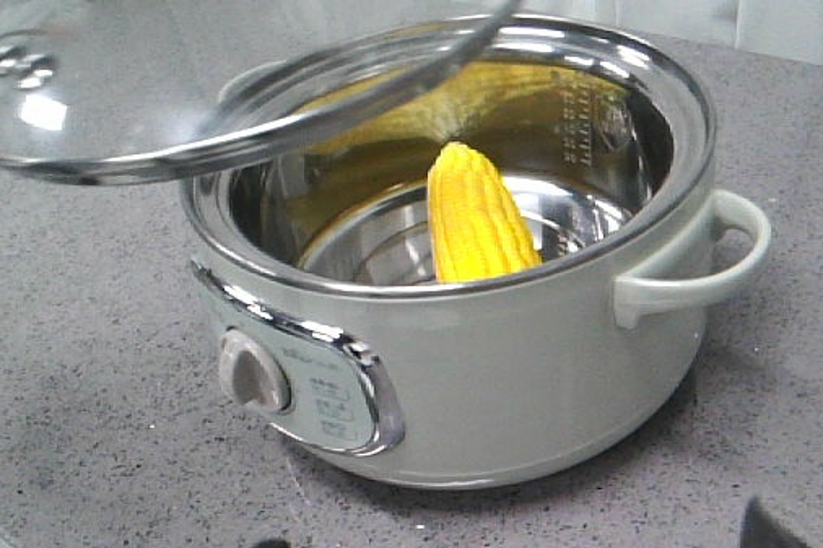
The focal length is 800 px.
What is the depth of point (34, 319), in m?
0.512
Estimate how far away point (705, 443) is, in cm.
39.6
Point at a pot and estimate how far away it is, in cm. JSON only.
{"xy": [422, 382], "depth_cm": 30.9}
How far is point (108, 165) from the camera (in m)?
0.282
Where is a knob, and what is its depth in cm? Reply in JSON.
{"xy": [252, 381], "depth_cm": 33.1}
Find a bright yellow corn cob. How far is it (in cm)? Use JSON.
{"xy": [480, 234], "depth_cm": 37.2}
